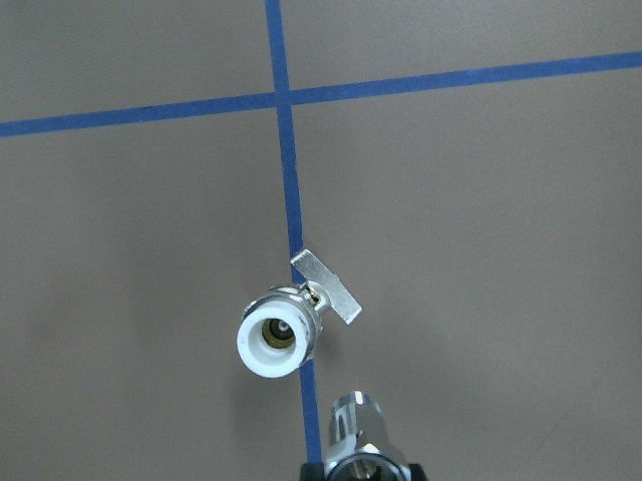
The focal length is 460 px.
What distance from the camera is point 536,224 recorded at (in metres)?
0.301

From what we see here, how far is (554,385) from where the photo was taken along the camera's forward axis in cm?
30.2

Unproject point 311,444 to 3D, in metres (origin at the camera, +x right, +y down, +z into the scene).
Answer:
(-0.007, 0.140, 0.314)

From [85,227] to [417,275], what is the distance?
23.0 cm

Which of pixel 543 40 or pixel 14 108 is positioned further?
pixel 14 108

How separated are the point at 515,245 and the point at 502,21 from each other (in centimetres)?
14.5

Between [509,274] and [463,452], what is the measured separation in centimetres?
12.3

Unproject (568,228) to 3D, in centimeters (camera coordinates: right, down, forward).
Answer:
(16.0, -0.7, 29.9)

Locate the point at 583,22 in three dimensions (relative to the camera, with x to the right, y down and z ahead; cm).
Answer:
(16.8, -13.9, 29.6)

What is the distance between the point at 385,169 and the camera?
0.307 metres

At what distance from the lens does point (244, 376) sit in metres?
0.316

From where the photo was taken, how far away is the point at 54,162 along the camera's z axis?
322 mm

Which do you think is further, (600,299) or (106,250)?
(106,250)

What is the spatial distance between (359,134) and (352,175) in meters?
0.028

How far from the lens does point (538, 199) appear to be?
300mm

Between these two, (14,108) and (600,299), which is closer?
(600,299)

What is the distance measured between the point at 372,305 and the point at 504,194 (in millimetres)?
112

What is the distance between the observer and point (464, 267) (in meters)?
0.304

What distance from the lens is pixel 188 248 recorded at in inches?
12.48

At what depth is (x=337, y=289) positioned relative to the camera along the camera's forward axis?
261 mm

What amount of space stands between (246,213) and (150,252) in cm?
7.2
